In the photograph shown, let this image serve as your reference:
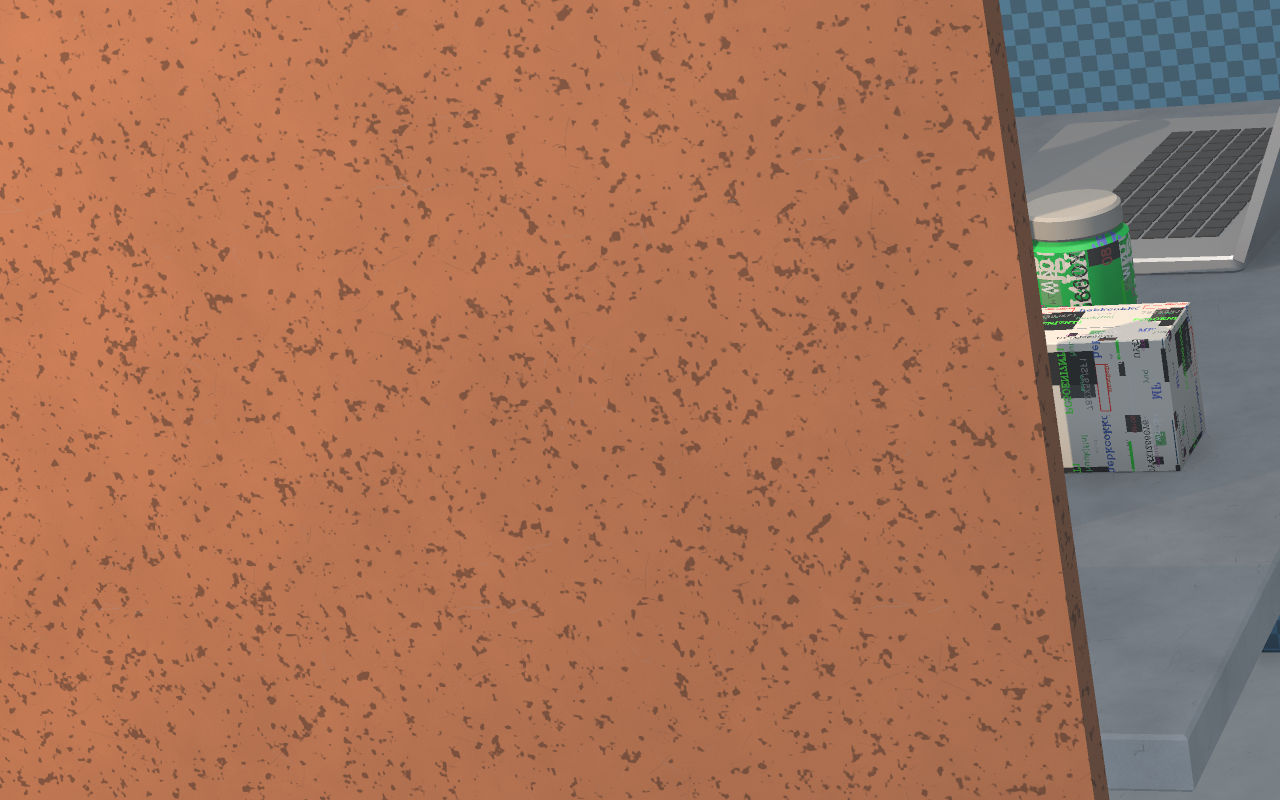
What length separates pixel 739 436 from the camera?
131.0 cm

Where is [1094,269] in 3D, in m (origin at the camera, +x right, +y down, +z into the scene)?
(0.264, -0.076, 1.860)

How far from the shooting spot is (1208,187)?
2.286 meters

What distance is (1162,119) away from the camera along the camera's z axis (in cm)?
248.6

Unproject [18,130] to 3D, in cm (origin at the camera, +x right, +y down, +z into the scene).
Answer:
(-27.0, -11.7, 139.0)

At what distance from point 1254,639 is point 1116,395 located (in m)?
0.230

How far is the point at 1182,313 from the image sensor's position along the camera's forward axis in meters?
1.820

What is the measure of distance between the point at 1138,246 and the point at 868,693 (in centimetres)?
91.5

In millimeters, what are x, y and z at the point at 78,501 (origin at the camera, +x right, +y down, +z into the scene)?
(-254, 46, 1450)

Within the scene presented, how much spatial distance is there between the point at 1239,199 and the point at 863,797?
1000 mm

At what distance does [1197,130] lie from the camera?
243.8 centimetres

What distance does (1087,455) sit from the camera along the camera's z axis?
5.984 ft

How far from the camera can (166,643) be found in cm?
146.1

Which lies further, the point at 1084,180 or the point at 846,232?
the point at 1084,180

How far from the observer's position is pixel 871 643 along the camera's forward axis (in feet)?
4.336

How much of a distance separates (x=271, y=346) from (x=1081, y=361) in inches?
23.15

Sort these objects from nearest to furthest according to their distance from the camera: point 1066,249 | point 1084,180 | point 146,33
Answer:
point 146,33, point 1066,249, point 1084,180

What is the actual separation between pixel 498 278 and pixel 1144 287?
90.0 cm

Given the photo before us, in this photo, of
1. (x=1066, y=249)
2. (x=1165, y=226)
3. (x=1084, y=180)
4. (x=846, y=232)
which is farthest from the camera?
(x=1084, y=180)

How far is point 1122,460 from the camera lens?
1.817 m

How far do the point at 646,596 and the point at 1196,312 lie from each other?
80.9 centimetres
